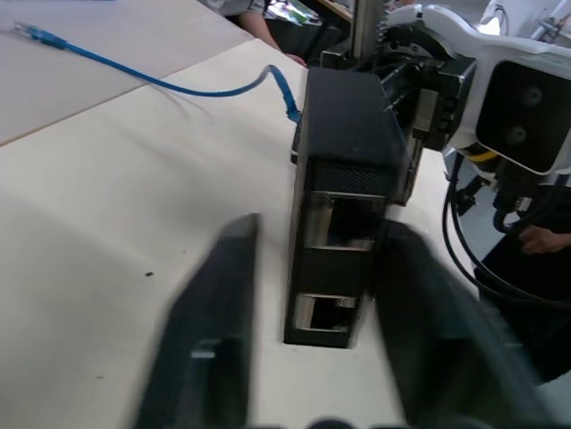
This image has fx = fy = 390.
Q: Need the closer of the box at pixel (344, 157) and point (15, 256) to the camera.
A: the box at pixel (344, 157)
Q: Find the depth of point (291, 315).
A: 9.6 centimeters
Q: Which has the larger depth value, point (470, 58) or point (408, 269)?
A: point (470, 58)
